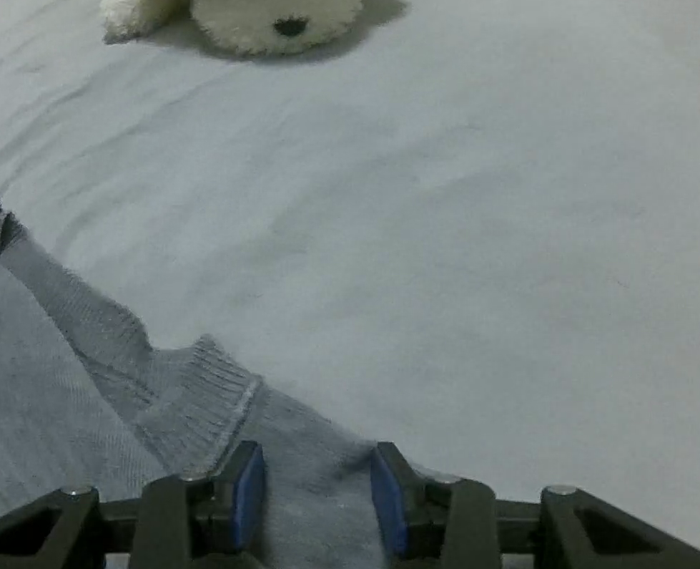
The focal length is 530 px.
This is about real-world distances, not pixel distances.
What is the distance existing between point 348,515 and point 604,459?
8.7cm

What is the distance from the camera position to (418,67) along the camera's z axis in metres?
0.311

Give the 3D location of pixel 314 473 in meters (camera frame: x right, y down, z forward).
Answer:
(-0.010, 0.056, 0.150)

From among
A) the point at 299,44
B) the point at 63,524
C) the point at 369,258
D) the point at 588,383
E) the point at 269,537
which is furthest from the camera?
the point at 299,44

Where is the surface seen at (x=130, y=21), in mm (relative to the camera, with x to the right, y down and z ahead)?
(-158, -199, 337)

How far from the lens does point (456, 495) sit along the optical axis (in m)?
0.091

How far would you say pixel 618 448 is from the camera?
15.7 centimetres

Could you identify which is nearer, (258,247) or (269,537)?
(269,537)

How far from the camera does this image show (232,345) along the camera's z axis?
0.587 ft

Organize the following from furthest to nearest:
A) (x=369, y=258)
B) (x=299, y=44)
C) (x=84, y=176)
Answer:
(x=299, y=44) → (x=84, y=176) → (x=369, y=258)

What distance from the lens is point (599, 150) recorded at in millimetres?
261

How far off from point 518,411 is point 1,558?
152mm

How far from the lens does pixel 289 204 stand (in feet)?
0.743

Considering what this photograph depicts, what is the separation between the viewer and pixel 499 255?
0.210 m

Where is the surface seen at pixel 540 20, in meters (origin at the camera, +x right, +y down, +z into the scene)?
(0.156, -0.215, 0.373)

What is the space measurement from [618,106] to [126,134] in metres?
0.294

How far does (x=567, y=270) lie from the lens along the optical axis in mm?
206

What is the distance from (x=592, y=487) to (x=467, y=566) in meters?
0.108

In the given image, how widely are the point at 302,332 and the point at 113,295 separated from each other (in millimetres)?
77

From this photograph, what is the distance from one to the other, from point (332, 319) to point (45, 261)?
0.127 m

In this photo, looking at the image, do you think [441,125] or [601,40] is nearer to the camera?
[441,125]

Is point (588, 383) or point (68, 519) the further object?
point (588, 383)

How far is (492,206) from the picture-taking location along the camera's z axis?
9.00 inches
